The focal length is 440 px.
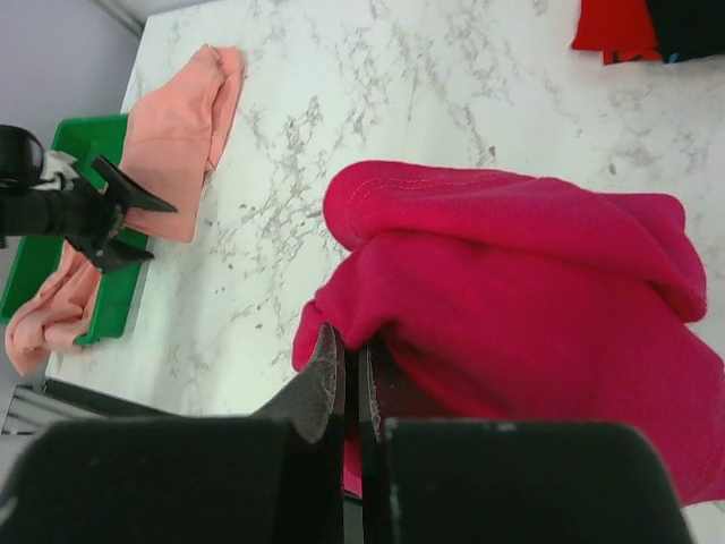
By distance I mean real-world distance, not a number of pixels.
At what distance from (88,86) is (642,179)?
36.60 inches

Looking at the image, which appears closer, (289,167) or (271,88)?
(289,167)

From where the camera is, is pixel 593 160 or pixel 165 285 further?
pixel 165 285

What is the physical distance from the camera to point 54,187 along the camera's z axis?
545 millimetres

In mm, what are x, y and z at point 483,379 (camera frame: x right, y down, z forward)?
(34, 30, 124)

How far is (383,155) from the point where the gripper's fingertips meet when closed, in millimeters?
465

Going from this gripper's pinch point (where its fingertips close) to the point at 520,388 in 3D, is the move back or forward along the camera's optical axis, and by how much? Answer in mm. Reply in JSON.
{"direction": "back", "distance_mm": 25}

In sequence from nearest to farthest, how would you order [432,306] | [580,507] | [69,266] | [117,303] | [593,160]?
[580,507] → [432,306] → [593,160] → [117,303] → [69,266]

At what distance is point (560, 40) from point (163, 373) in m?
0.684

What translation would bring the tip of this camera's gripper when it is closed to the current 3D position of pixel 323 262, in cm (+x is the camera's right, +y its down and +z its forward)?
(-4.6, -3.5, 42.9)

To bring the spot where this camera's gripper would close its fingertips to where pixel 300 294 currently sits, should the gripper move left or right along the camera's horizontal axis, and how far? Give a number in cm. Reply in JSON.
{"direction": "left", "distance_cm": 7.6}

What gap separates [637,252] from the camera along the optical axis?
129 mm

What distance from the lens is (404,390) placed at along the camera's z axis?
0.090 m

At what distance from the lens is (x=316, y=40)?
0.673 meters

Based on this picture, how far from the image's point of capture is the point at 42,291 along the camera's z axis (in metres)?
0.721

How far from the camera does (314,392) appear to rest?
0.292 ft

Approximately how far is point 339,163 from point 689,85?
15.80 inches

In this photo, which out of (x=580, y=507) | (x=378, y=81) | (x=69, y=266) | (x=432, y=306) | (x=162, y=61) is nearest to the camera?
(x=580, y=507)

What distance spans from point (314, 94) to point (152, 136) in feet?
0.844

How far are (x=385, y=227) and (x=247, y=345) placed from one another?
0.487 metres

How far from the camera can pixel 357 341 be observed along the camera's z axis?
0.396ft

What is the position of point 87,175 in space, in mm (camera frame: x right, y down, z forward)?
(-504, -181, 811)

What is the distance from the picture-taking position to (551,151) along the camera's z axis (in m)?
0.495

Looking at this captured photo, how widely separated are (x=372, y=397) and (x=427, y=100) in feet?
1.810

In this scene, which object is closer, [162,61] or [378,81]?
[378,81]

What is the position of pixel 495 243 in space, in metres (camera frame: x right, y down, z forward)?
(0.041, -0.009, 0.136)

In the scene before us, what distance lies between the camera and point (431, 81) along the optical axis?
0.577 metres
